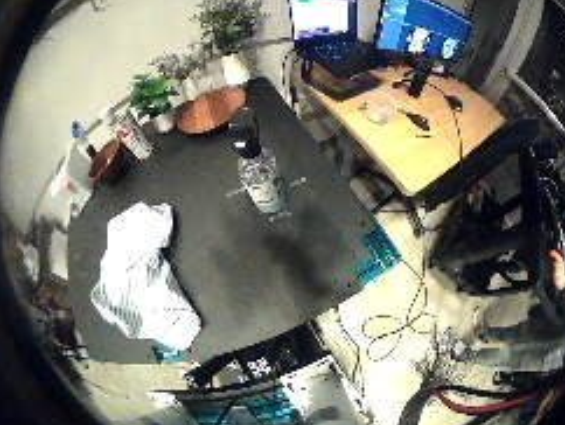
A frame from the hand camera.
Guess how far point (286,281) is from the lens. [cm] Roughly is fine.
Its depth is about 34 cm.
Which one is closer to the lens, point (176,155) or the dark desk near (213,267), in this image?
I'd say the dark desk near (213,267).
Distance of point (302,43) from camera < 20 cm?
no
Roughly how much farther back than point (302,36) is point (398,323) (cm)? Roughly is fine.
by 42 cm
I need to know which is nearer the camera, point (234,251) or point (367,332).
Going with point (234,251).
